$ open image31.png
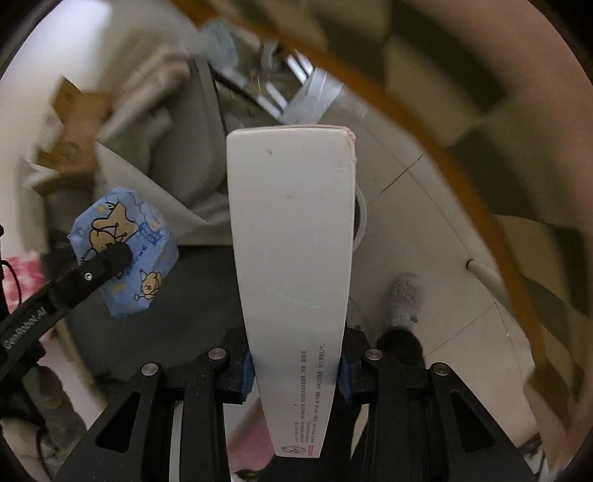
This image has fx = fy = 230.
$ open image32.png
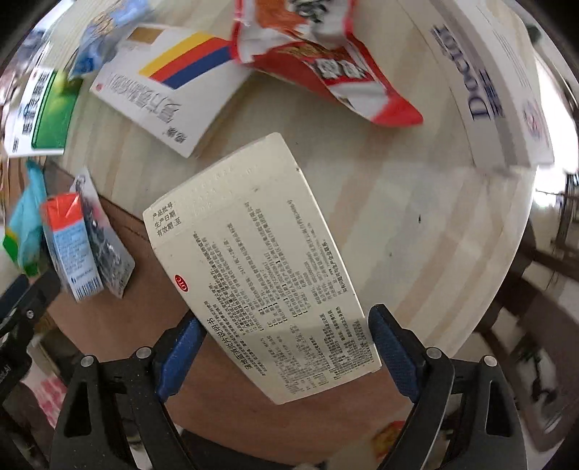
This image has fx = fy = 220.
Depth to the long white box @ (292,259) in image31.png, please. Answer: 6.8 centimeters
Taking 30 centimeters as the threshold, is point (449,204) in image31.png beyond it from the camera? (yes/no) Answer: yes
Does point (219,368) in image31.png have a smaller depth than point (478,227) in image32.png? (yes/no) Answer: yes
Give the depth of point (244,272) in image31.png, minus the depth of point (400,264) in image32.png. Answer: -4.4 centimeters
